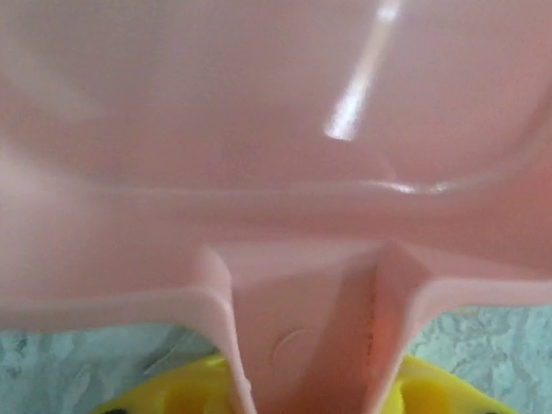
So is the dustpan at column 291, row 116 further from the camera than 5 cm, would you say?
Yes.
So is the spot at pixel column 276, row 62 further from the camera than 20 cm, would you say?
No.
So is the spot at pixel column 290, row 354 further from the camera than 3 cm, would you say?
Yes.
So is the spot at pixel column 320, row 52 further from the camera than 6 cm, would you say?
Yes.
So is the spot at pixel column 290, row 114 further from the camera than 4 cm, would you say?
Yes.
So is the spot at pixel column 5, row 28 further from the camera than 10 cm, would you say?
No.
